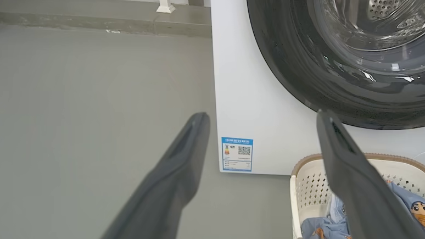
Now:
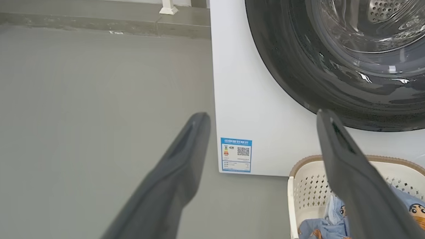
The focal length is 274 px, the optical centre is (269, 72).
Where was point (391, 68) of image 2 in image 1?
[394, 66]
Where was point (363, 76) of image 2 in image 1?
[367, 75]
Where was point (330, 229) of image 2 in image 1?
[333, 227]
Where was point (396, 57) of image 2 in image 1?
[398, 54]
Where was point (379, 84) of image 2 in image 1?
[384, 83]
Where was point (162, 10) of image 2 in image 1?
[159, 9]
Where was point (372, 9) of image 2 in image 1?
[371, 7]
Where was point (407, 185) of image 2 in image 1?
[408, 183]
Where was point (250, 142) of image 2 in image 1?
[251, 141]
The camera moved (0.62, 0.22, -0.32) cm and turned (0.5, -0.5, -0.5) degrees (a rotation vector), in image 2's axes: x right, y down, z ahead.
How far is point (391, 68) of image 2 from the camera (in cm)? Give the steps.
Same point in image 1: (394, 66)
Lens distortion: small
Without the rotation = (394, 66) rotated by (-0.5, 0.5, 0.5) degrees = (397, 69)
Parallax in x = 397 - 391 = 6 px, too small to triangulate
Depth by eye: about 48.3 cm
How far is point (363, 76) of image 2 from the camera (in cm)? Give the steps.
Same point in image 1: (367, 75)
Lens distortion: small
Without the rotation = (367, 75) rotated by (-0.5, 0.5, 0.5) degrees = (370, 78)
Parallax in x = 370 - 363 = 7 px, too small to triangulate
Depth by eye: about 46.8 cm
